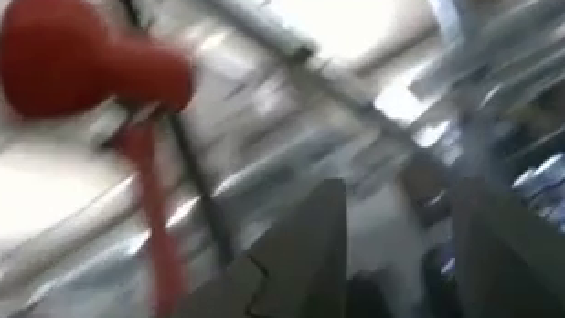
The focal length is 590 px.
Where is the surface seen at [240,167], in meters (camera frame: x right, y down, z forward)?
(-0.240, 0.042, 3.597)

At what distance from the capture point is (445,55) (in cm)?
372.3

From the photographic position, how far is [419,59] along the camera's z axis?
374.4cm

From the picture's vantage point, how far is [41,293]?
4038 mm

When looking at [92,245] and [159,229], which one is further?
[92,245]

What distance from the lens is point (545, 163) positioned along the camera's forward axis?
13.549 ft

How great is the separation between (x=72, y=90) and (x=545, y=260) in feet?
1.409

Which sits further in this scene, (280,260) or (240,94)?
(240,94)

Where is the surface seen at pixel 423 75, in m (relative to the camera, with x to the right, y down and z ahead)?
(0.917, -0.541, 3.766)

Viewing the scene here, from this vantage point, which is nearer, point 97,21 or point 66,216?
point 97,21

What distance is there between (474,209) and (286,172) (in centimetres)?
360.7

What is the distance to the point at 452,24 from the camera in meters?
3.522

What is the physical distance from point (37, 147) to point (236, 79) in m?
1.040

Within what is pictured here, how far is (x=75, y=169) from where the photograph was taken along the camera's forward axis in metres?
3.435

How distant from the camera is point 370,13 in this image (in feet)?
10.409

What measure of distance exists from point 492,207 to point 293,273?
0.036m

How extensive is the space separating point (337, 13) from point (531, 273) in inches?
121.81

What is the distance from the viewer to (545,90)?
408.3 centimetres

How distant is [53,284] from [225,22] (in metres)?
2.837

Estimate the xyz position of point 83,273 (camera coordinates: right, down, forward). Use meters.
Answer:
(-1.264, 0.721, 4.060)

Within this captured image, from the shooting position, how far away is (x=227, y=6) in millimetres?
1755

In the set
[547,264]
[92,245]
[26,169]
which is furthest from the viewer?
[92,245]

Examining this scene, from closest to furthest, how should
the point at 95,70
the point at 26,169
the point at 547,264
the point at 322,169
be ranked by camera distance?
the point at 547,264 < the point at 95,70 < the point at 26,169 < the point at 322,169
